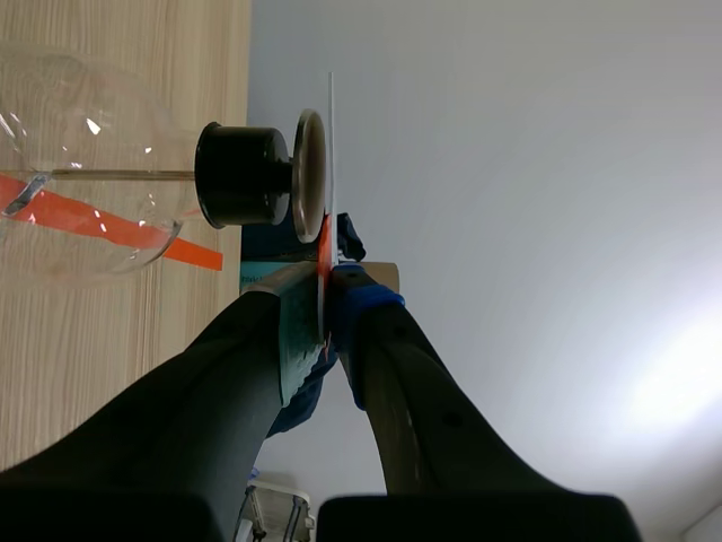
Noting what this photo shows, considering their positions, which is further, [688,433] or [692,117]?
[688,433]

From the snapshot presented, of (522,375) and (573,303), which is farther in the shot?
(522,375)

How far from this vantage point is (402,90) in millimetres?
1025

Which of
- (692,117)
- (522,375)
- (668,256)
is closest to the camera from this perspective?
(692,117)

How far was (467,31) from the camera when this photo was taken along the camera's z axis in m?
0.944

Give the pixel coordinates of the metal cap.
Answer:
(310,174)

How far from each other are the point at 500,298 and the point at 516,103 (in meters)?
0.593

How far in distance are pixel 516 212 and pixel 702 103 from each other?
0.476m

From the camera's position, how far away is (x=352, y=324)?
0.103 metres

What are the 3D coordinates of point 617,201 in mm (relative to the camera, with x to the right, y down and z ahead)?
(659, -177, 1156)

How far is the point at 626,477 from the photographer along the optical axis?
79.41 inches

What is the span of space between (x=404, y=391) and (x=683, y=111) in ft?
4.122

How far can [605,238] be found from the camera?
1222mm

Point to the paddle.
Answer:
(329, 136)

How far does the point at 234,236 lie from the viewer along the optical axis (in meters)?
0.520

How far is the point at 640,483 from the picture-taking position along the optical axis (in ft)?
6.717

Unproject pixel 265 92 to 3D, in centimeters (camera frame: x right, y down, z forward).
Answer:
(-24.1, -41.5, 103.3)

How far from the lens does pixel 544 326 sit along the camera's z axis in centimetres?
143.2

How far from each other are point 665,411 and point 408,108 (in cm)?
153.7
